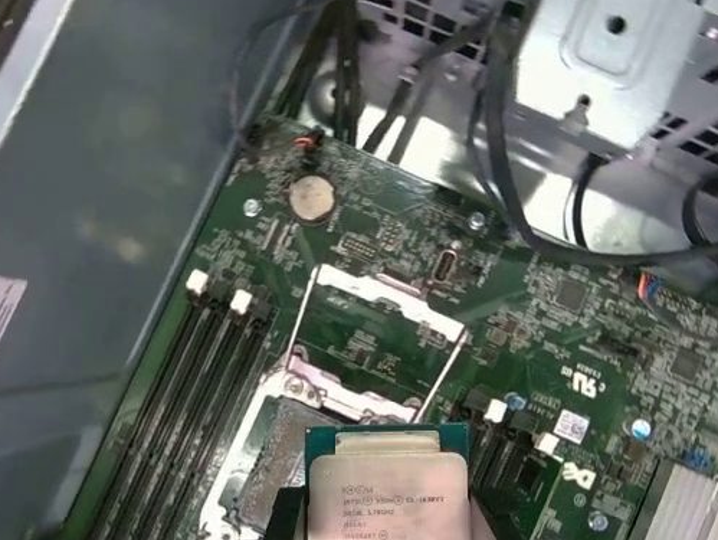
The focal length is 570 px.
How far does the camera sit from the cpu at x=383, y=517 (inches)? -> Close to 6 in.
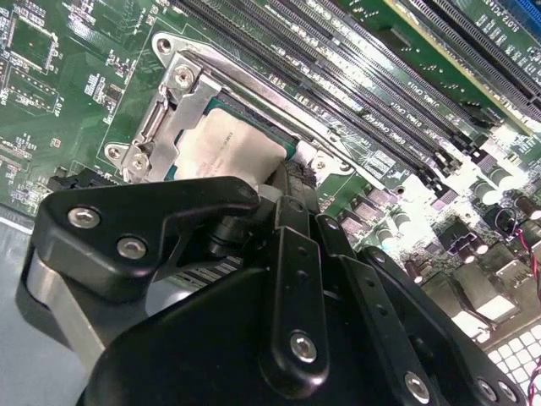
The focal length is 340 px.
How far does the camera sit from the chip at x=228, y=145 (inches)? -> Close to 6 in.
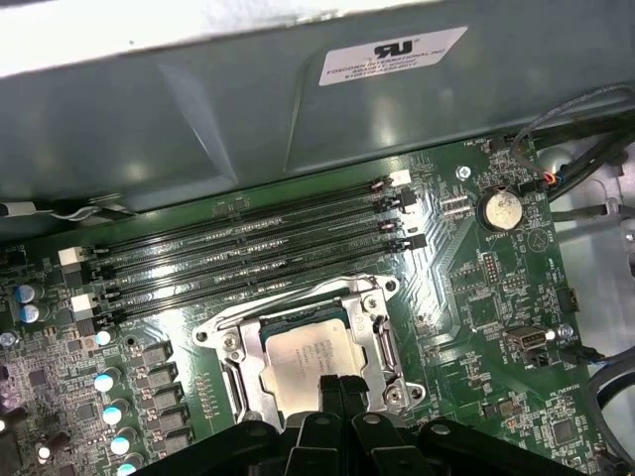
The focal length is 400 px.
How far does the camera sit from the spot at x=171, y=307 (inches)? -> Close to 7 in.
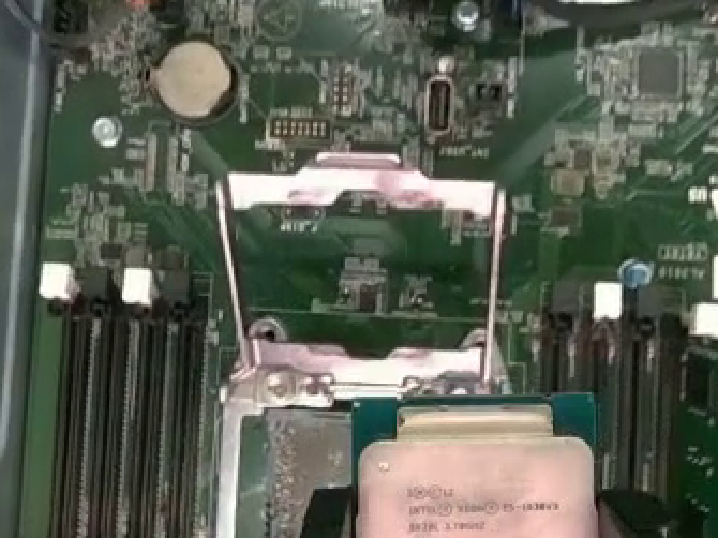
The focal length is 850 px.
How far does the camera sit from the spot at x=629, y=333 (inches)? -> Close to 8 in.
